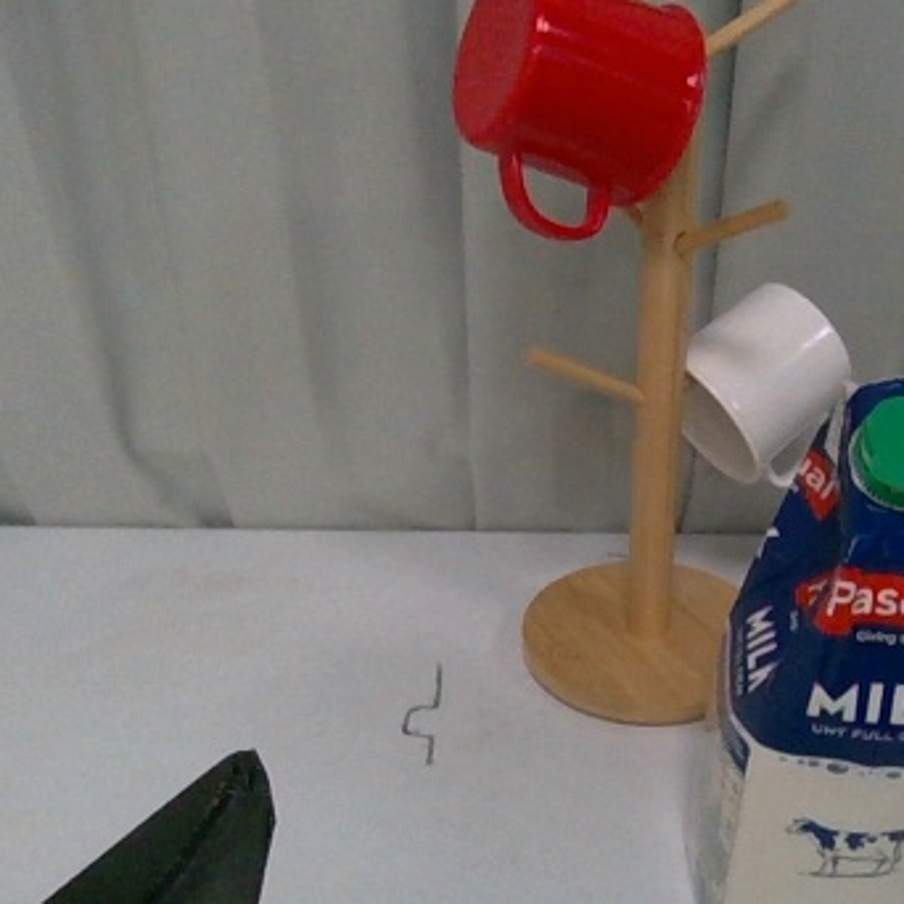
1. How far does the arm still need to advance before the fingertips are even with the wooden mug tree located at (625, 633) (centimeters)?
36.3
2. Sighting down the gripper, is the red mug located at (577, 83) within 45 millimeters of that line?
yes
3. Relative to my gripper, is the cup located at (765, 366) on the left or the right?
right
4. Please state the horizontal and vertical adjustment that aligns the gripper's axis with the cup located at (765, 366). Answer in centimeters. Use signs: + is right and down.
7.1, 9.7
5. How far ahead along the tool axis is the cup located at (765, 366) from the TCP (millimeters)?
367
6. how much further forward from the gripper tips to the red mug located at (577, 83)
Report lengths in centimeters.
30.8
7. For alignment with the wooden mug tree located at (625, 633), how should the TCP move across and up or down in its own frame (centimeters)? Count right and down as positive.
1.1, 23.8
